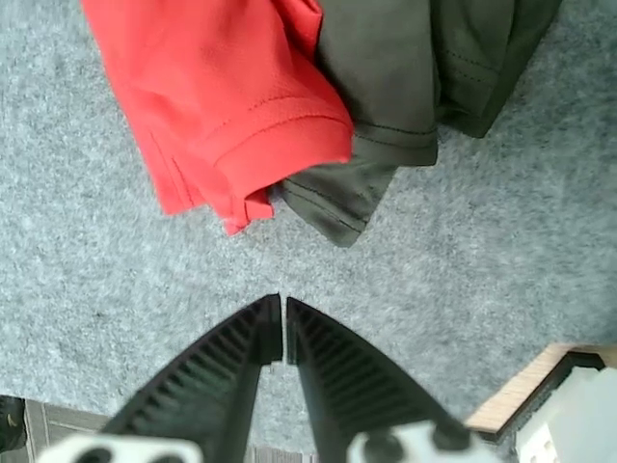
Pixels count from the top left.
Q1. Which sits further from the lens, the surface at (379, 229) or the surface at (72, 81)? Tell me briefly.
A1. Probably the surface at (72, 81).

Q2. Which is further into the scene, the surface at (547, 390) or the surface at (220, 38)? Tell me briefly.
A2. The surface at (547, 390) is farther.

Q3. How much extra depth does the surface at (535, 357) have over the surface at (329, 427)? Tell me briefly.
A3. About 0.126m further away.

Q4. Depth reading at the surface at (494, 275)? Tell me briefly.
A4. It's roughly 0.211m from the lens.

